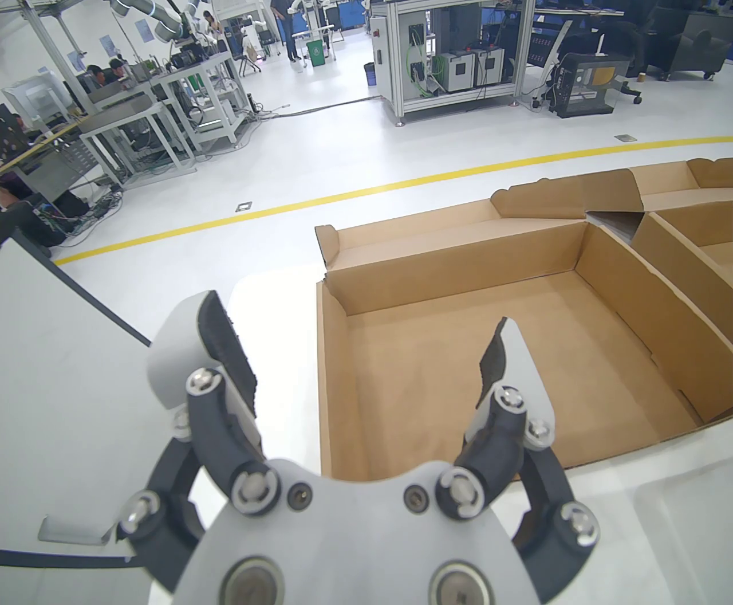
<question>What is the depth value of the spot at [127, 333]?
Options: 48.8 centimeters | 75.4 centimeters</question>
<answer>48.8 centimeters</answer>
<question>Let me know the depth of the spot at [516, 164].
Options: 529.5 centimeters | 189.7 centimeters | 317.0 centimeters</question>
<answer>189.7 centimeters</answer>
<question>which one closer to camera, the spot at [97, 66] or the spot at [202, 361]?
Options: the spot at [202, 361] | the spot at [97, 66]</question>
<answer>the spot at [202, 361]</answer>
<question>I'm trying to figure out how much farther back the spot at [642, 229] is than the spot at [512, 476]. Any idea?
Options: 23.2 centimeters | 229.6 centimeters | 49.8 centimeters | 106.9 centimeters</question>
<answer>23.2 centimeters</answer>
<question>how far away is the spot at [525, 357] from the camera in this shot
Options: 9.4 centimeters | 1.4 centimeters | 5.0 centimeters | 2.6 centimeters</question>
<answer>9.4 centimeters</answer>
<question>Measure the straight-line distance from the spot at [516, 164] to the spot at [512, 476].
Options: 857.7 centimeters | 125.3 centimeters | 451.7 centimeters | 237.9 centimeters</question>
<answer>237.9 centimeters</answer>
